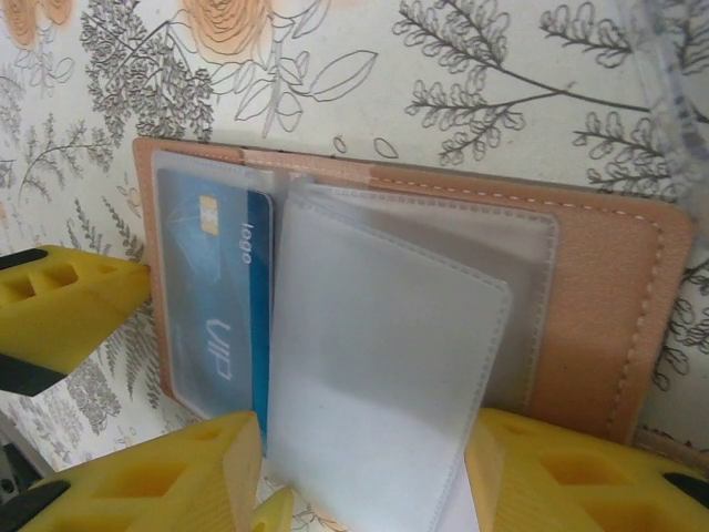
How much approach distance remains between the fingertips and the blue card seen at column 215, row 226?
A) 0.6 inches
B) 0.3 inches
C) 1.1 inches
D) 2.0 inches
D
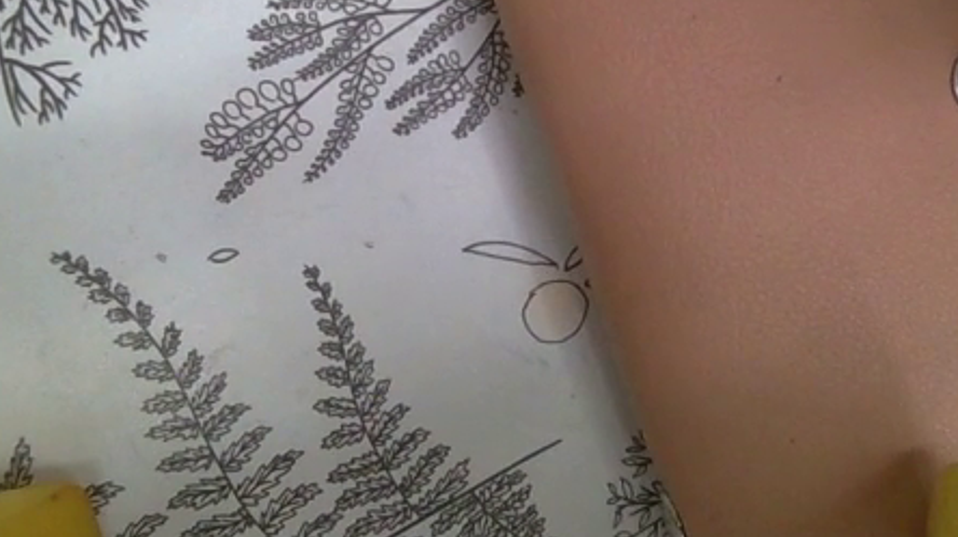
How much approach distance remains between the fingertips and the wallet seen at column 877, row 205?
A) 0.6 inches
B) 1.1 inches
A
